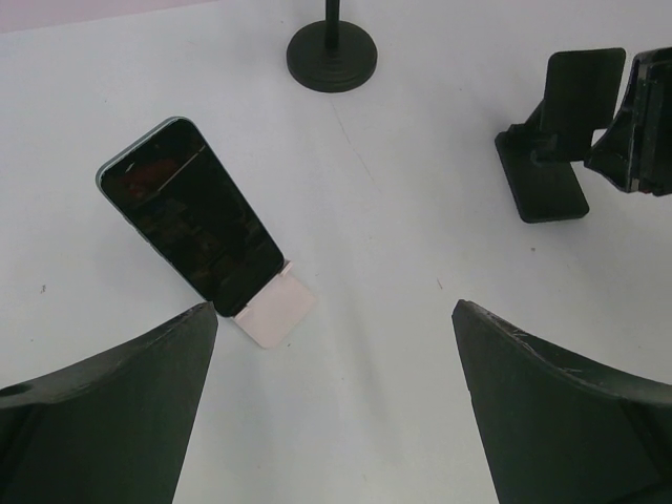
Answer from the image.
Q: How far is the phone stand near (275, 312) from me, looking through this camera?
A: 14.9 inches
Q: How far from the camera would you say the round-based stand near (332, 58) is?
A: 19.3 inches
Q: At what distance from the camera does the tabletop near (410, 210) appear?
A: 16.8 inches
